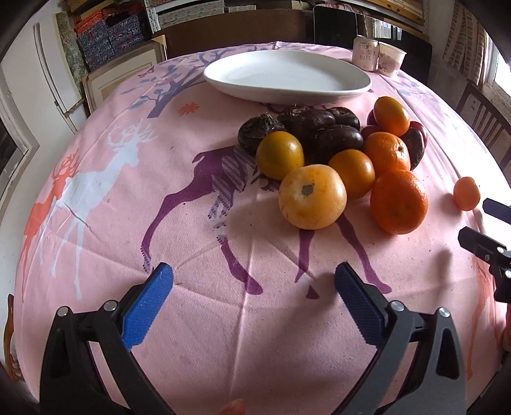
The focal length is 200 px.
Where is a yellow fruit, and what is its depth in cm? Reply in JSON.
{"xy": [279, 154], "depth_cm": 13.1}
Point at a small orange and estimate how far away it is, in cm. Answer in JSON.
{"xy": [354, 166], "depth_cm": 11.8}
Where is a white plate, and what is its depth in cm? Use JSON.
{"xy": [268, 77], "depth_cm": 26.6}
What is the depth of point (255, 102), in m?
0.225
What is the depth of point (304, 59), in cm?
29.6
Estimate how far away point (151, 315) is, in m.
0.078
